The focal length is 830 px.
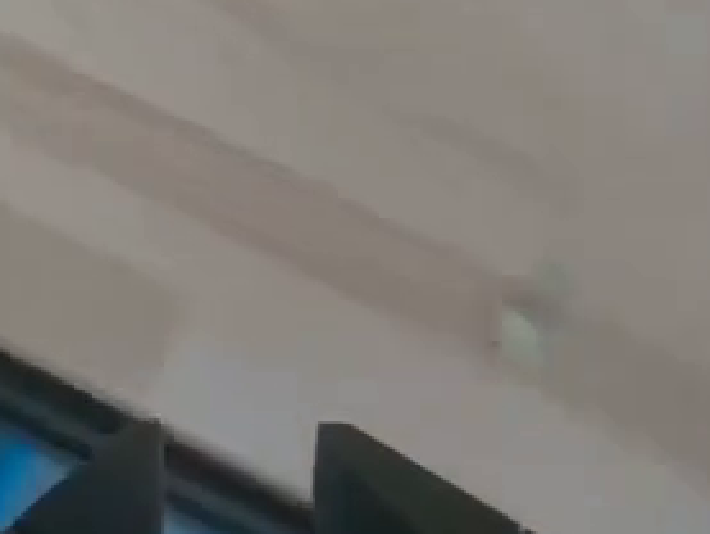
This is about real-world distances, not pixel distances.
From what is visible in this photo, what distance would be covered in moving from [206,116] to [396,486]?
0.512 ft

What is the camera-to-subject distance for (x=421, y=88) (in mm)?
213

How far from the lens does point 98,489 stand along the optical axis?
7.3cm

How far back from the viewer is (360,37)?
0.688 ft

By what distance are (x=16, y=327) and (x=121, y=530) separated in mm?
196

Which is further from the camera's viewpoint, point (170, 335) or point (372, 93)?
point (170, 335)

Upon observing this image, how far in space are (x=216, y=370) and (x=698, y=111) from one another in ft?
0.45

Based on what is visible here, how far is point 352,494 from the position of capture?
0.09 m

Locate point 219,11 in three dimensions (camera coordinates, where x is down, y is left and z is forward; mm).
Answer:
(-64, 34, 210)

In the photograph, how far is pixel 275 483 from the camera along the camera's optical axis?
251mm

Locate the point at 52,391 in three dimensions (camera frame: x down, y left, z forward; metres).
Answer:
(0.039, 0.094, 0.248)

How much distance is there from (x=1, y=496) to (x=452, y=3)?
0.19 m

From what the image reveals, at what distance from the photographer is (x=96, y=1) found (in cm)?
21.1

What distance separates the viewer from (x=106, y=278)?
23.5cm

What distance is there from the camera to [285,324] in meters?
0.23

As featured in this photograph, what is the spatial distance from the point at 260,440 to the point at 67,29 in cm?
12.9

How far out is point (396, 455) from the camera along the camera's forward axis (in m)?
0.09

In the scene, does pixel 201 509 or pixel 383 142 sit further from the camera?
pixel 201 509

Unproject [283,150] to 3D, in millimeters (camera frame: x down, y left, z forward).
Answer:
(-30, 19, 220)

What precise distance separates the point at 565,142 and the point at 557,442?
8.1 cm

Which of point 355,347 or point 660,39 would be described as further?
point 355,347
